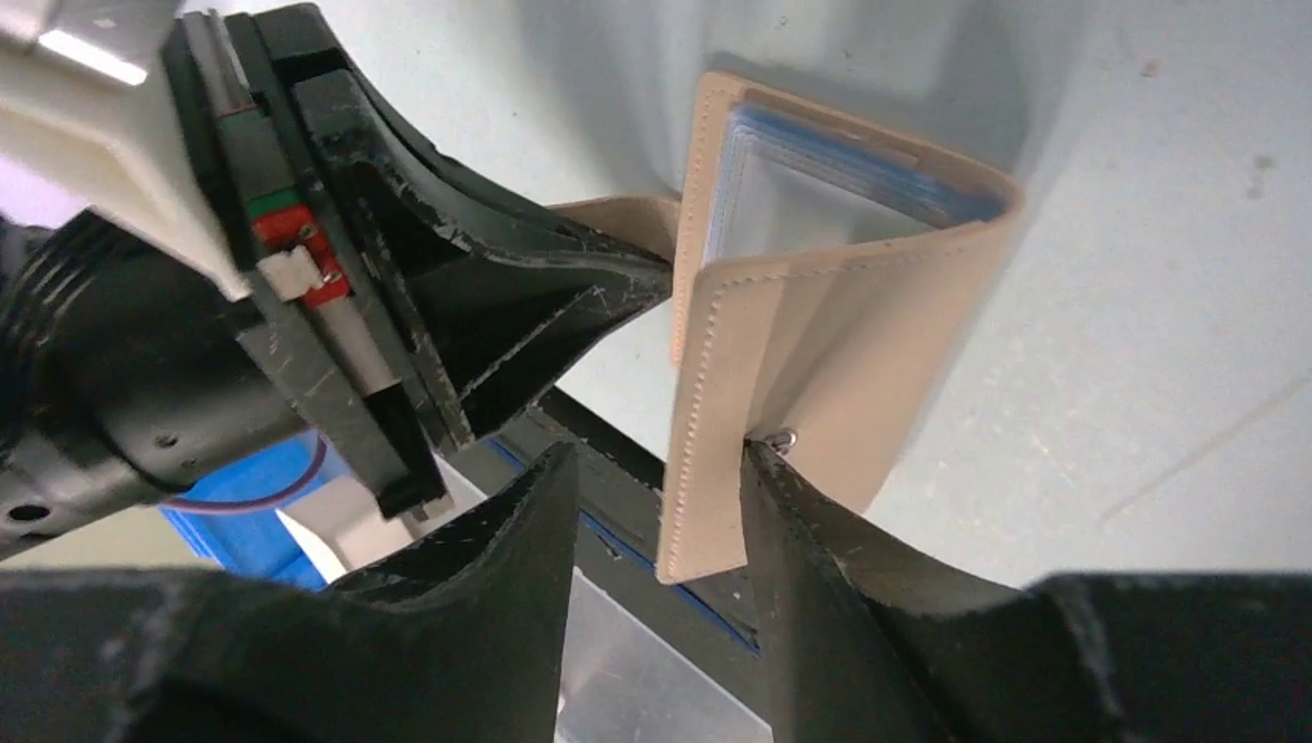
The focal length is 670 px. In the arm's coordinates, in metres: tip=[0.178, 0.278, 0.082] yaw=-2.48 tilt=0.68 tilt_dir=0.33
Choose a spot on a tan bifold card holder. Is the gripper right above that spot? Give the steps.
Tan bifold card holder: pixel (845, 223)
Spot straight below the gripper: (804, 316)
Offset right in the picture ≈ 0.008 m
Offset up in the picture ≈ 0.031 m
Picture right, in the arm's axes = (cos(yaw), sin(yaw)) = (cos(-2.48), sin(-2.48)) = (-0.789, -0.614)
Picture up, in the arm's axes = (-sin(yaw), cos(yaw)) = (0.614, -0.789)
Move = offset right × picture right + offset up × picture up = 0.008 × (-0.789, -0.614) + 0.031 × (0.614, -0.789) = (0.013, -0.029) m
Goal = tip + move = (0.178, 0.278) + (0.013, -0.029) = (0.191, 0.249) m
Length of the move = √(0.013² + (-0.029)²) = 0.032 m
Lined up (within 0.02 m)? 0.032 ≥ 0.02, so no
